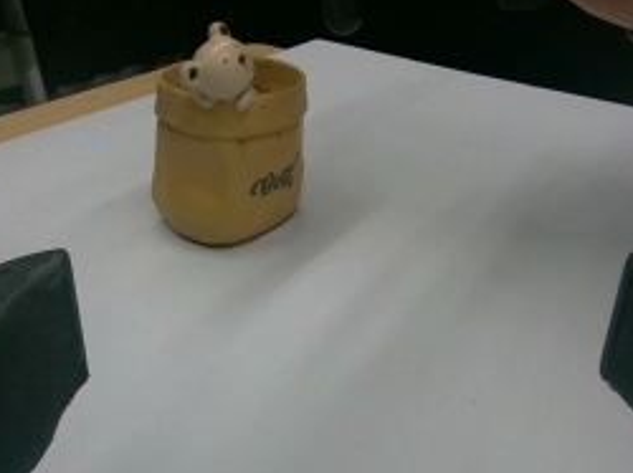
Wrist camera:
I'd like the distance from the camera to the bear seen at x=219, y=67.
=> 23.2 centimeters
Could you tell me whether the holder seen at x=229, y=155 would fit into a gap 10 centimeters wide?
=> Yes
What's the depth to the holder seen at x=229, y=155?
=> 26.3 centimeters
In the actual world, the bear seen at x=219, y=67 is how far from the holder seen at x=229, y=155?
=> 4.3 centimeters
